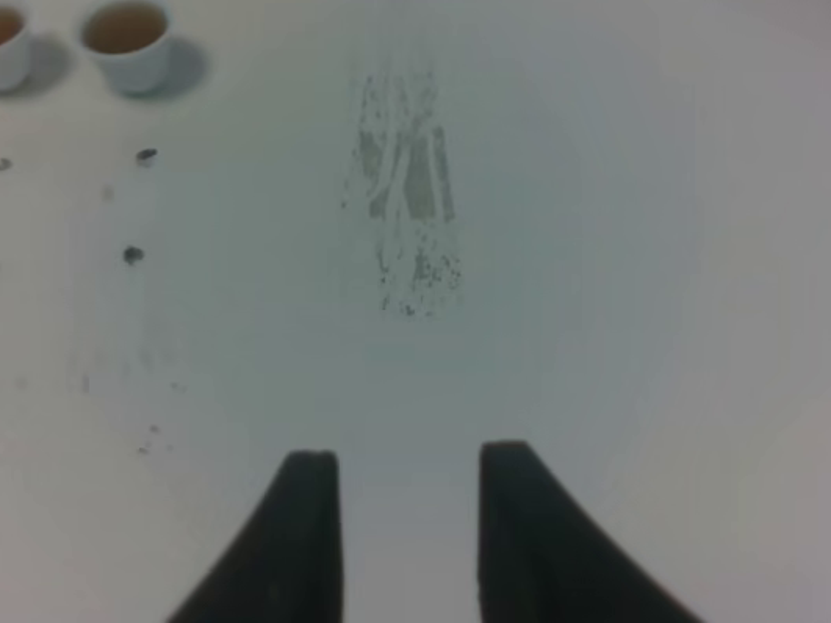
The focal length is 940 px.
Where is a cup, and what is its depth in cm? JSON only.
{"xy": [122, 32], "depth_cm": 52.5}
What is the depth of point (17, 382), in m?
0.417
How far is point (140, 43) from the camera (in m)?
0.526
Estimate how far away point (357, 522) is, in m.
0.367
